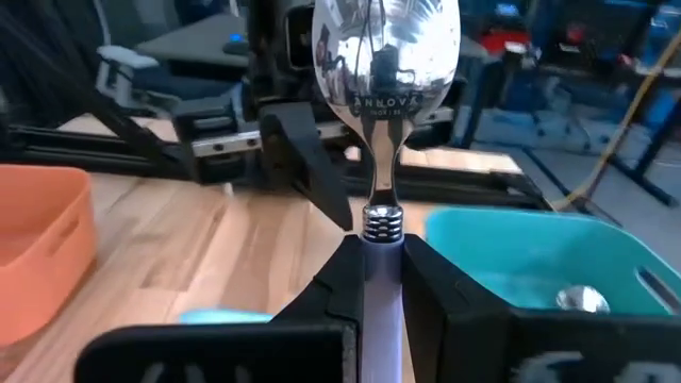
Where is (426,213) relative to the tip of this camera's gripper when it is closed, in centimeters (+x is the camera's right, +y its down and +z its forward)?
(9.5, 0.9, 35.1)

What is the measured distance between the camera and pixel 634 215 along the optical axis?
2180mm

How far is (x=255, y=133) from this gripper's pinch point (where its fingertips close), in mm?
131

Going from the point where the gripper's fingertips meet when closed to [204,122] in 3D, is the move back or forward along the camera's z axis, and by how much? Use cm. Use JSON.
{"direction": "forward", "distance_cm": 8.9}

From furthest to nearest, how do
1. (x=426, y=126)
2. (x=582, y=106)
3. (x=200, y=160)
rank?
(x=582, y=106) → (x=426, y=126) → (x=200, y=160)

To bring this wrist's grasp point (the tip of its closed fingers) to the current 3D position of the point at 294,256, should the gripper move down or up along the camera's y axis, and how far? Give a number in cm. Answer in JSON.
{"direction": "down", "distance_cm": 4.9}

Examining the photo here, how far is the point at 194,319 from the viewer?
0.928 ft

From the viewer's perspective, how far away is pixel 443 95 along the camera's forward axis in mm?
96

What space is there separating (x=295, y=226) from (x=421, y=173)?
0.709ft

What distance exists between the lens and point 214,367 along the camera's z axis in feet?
0.116

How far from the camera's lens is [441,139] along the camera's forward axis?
0.256m

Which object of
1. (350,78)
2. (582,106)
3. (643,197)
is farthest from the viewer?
(582,106)

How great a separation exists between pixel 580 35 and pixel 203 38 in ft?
5.765

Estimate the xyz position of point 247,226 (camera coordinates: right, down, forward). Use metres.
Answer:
(-0.115, 0.038, 0.399)

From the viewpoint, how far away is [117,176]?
0.455 metres

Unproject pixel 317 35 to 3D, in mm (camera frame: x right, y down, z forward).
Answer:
(-8, -42, 92)

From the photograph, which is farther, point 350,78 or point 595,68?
point 595,68

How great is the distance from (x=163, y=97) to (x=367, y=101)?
1.763 metres

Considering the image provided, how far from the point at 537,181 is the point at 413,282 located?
2.765 metres

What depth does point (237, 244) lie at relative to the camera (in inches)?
14.72

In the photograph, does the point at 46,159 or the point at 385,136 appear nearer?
the point at 385,136

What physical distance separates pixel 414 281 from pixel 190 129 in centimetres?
16.9

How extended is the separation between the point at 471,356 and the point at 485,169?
558 mm

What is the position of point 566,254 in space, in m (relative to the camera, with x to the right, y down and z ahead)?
(0.228, 0.064, 0.354)

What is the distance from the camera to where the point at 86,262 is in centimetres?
32.1

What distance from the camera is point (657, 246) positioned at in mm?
1932

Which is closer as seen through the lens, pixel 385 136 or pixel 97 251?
pixel 385 136
